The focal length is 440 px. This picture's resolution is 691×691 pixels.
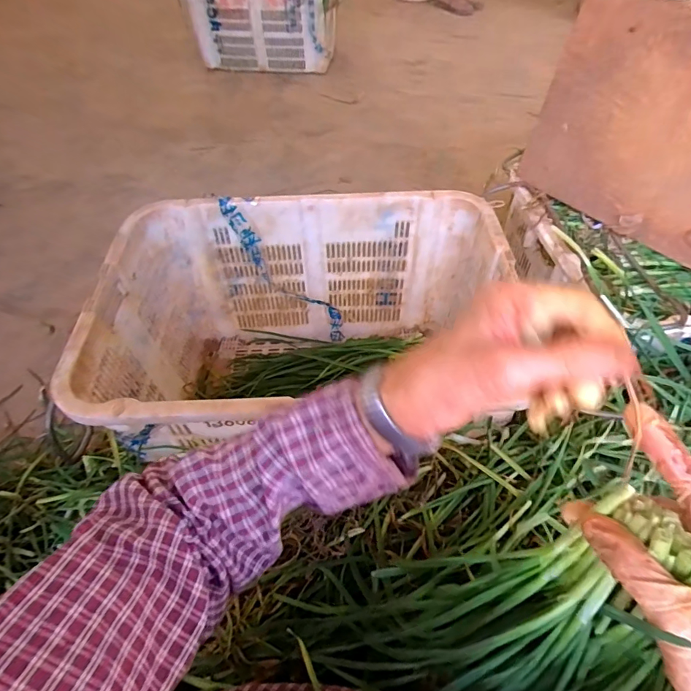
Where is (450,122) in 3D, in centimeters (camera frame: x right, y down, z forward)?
(38.7, -82.3, 161.0)

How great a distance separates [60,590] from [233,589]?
0.13 m

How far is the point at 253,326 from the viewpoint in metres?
1.06

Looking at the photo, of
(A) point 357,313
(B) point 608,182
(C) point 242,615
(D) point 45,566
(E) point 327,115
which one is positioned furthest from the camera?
(E) point 327,115

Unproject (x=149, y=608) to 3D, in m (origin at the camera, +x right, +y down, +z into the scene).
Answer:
(-0.116, 0.155, 0.257)

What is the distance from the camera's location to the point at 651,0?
0.59 m

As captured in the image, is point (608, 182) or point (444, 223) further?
point (444, 223)

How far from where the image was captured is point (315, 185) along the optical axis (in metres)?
1.46

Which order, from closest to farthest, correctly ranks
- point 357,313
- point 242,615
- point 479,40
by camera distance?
1. point 242,615
2. point 357,313
3. point 479,40

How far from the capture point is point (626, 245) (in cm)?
72.7

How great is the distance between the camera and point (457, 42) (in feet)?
6.86

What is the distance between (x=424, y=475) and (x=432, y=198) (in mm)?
512

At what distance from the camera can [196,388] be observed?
0.96m

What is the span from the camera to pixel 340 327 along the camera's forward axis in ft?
3.38

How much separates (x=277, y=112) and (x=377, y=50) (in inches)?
29.93

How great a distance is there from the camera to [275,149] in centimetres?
151.8

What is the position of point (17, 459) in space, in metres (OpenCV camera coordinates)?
(-0.659, 0.228, 0.876)

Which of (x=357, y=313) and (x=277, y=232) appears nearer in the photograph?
(x=277, y=232)

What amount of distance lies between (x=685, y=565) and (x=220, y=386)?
2.886 feet

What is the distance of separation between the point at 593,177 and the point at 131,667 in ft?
2.80

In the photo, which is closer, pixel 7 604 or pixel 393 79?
pixel 7 604

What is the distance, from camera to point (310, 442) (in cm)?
26.7

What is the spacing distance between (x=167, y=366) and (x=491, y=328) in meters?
0.76
